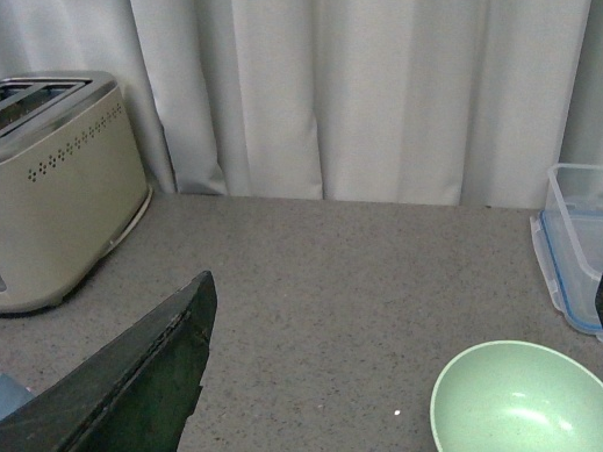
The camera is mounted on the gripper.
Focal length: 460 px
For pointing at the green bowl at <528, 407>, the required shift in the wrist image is down.
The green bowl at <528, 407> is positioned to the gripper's right.
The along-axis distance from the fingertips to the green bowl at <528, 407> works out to 5.9 inches.
